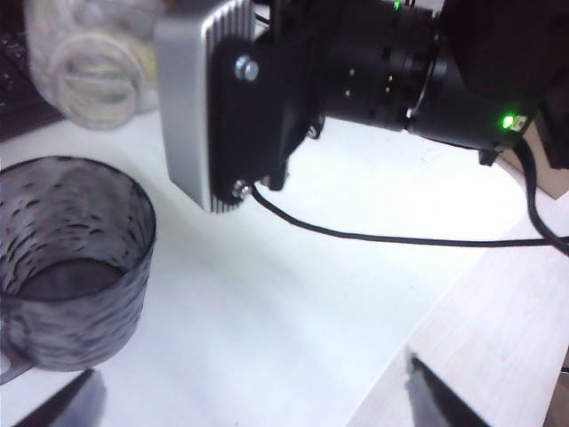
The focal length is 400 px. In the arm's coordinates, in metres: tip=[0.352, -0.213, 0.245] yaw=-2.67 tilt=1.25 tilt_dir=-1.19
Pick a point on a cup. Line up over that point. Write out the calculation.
Cup: pixel (71, 267)
Spot straight below the gripper: below the image
Gap right in the image ≈ -0.095 m
Gap up in the image ≈ 0.113 m
Image right, in the arm's axes = (cos(yaw), sin(yaw)) = (cos(-2.67), sin(-2.67)) = (-0.891, -0.454)
Image up, in the arm's axes = (-sin(yaw), cos(yaw)) = (0.454, -0.891)
Move = gap right · image right + gap up · image up = -0.095 · (-0.891, -0.454) + 0.113 · (0.454, -0.891) = (0.136, -0.058) m
Target = tip + move = (0.352, -0.213) + (0.136, -0.058) = (0.488, -0.271) m
Length of the move = √(0.136² + (-0.058)²) = 0.148 m
Lined up already (within 0.02 m)? 0.148 ≥ 0.02, so no
